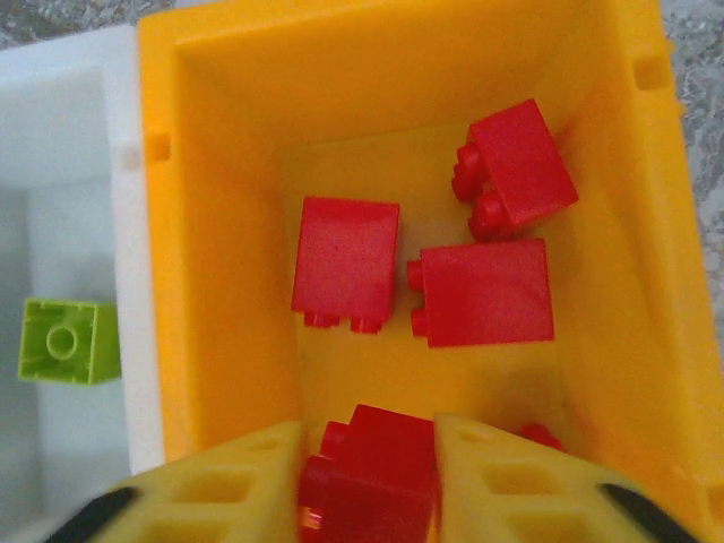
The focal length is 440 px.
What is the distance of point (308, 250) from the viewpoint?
14.4cm

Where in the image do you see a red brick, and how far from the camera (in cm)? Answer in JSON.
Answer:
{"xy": [370, 468], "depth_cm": 8.5}

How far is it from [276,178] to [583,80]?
10.8cm

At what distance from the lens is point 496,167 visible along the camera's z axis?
0.125m

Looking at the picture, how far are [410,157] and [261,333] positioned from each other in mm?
87

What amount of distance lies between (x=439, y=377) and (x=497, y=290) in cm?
4.9

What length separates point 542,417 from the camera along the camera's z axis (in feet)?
0.530

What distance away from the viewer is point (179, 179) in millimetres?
105

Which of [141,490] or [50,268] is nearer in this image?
[141,490]

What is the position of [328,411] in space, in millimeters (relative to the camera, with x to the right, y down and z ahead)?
(-14, 54, 172)

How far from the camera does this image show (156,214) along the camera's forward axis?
0.344 ft

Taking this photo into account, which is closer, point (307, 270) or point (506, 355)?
point (307, 270)

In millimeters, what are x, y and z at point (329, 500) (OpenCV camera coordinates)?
(-6, 43, 83)

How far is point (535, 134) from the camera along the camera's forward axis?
0.123m

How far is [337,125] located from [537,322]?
9.6 cm

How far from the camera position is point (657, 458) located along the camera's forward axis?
0.098 meters

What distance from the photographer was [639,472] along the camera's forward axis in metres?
0.108

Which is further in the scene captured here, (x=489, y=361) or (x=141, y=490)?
(x=489, y=361)
